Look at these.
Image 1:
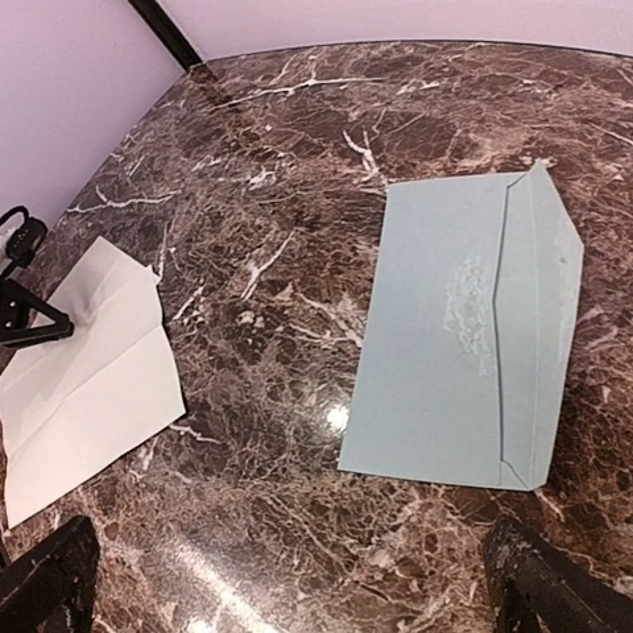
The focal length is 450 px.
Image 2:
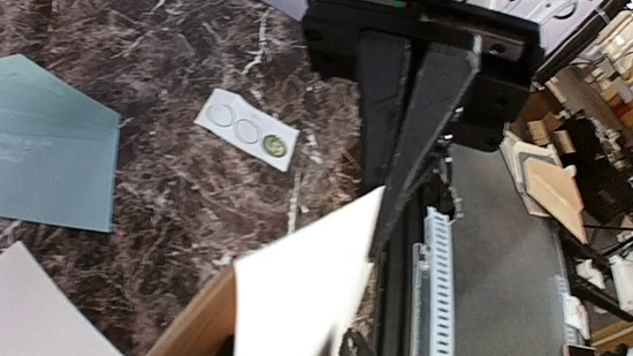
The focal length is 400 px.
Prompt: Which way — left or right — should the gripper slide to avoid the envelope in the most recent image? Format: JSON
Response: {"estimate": "right"}

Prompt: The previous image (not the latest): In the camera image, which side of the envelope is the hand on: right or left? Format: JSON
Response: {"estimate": "left"}

